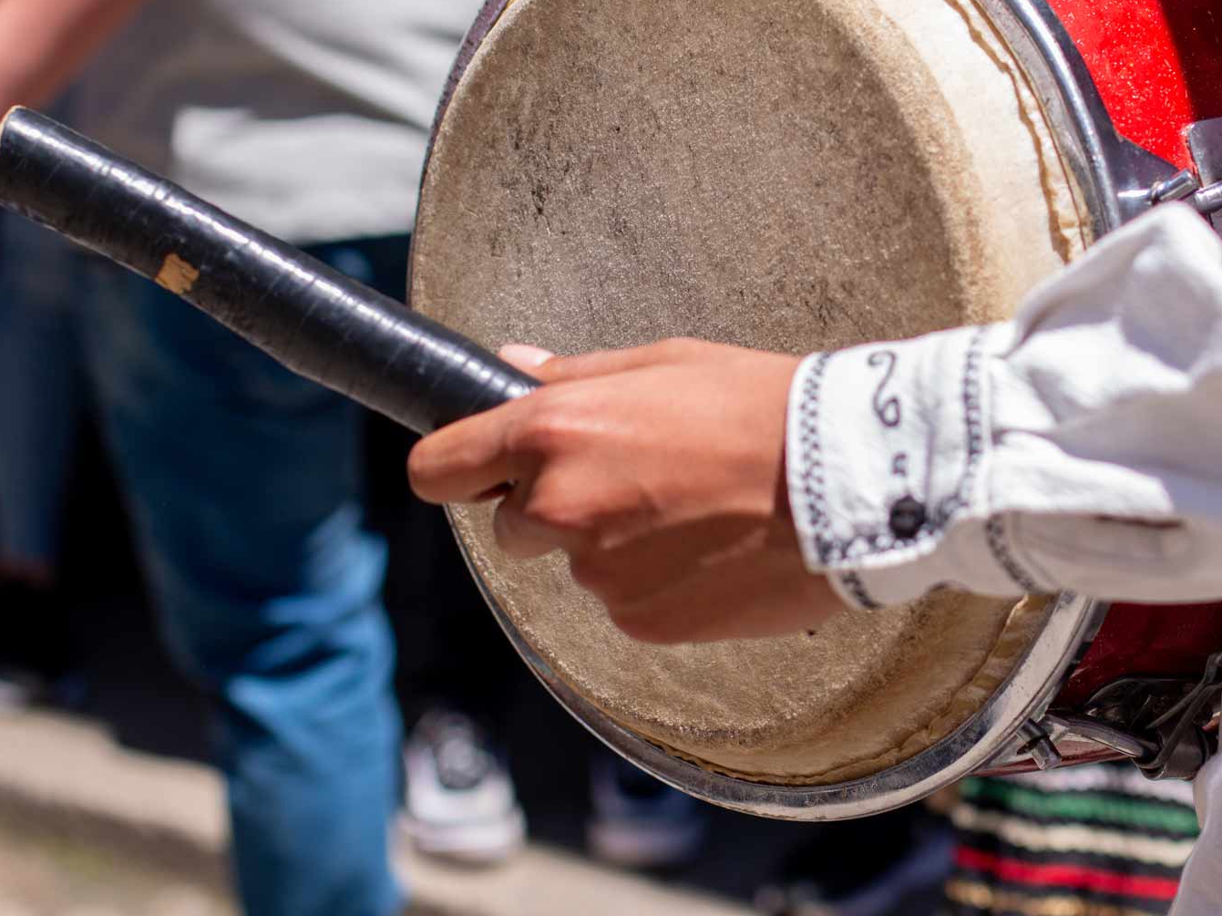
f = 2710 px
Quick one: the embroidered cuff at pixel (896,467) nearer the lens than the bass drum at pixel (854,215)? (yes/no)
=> Yes.
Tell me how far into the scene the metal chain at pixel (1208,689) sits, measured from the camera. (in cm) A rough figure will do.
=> 100 centimetres.
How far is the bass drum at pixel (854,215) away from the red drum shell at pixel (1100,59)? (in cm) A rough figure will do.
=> 10 centimetres.
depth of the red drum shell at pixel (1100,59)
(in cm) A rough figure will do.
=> 97 centimetres.
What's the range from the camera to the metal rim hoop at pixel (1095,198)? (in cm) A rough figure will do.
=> 94 centimetres.
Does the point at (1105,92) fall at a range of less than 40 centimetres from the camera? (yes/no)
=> No.
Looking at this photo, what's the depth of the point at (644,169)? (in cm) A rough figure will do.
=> 106 centimetres.
